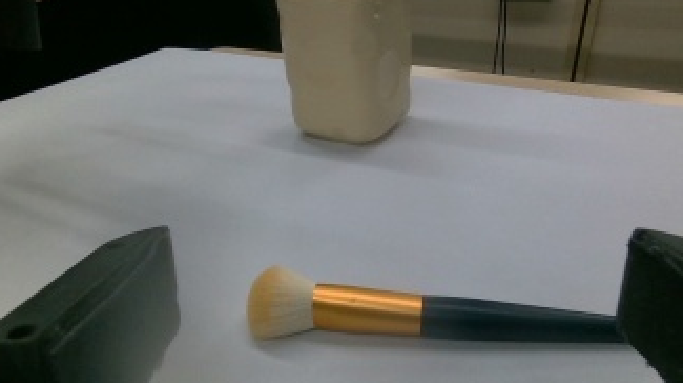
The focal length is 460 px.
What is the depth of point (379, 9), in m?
0.305
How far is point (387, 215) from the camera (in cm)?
27.4
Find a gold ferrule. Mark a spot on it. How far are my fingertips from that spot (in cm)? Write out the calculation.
Where the fingertips would meet: at (390, 238), depth ≈ 11.2 cm
Gold ferrule: at (354, 310), depth ≈ 19.2 cm
Forward = object depth − fingertip depth = 19.2 − 11.2 = 8.0 cm
Right of the fingertips ≈ -0.9 cm
Down from the fingertips ≈ 3.5 cm
Straight-line distance = √(forward² + right² + down²) = √(8.0² + (-0.9)² + 3.5²) = 8.8 cm
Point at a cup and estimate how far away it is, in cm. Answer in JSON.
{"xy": [343, 26], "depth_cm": 30.4}
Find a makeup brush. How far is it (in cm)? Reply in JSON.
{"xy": [295, 306], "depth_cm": 19.2}
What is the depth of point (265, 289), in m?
0.193
